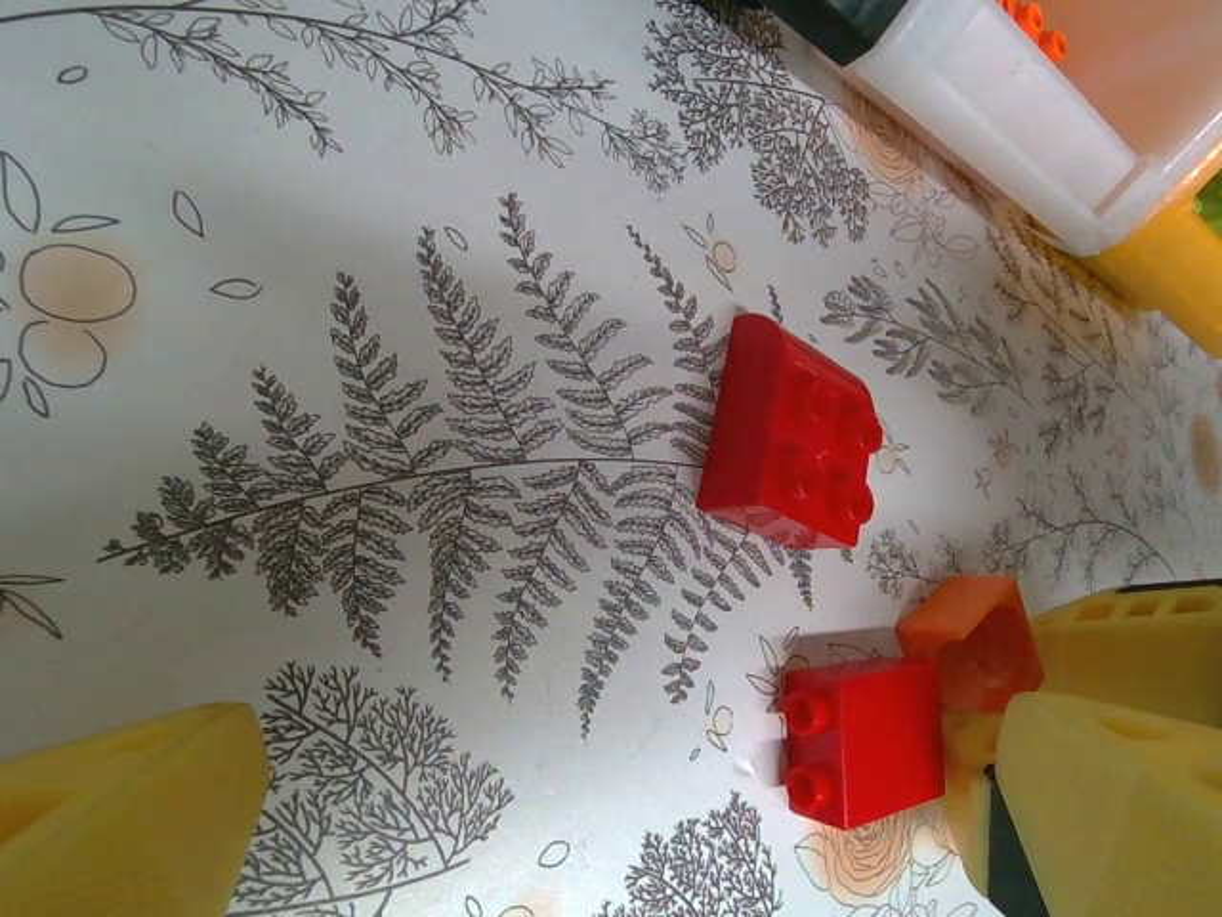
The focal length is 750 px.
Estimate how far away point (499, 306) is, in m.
0.14
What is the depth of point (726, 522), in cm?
16.6
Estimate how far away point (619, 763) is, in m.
0.14
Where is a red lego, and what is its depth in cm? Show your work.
Pixel: (795, 425)
Endpoints: (715, 419), (872, 450)
Size in the image = √((872 − 715)² + (450 − 419)²) = 160 px
Physical size ≈ 3.4 cm
Depth = focal length × physical size / size in the image = 750 × 3.4 / 160 = 15.9 cm
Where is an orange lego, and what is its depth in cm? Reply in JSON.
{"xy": [969, 629], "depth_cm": 18.2}
